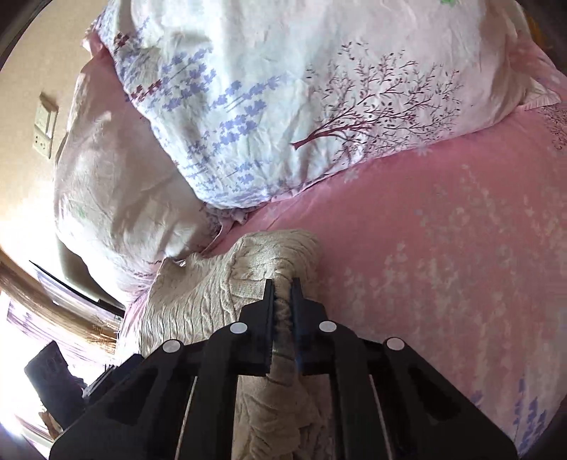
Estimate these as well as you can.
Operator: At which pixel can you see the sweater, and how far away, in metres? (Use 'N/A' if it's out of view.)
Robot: (213, 294), 0.163 m
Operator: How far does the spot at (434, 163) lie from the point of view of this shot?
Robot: about 0.140 m
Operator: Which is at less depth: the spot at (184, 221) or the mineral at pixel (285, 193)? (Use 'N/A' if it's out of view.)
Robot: N/A
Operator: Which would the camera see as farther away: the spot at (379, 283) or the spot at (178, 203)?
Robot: the spot at (178, 203)
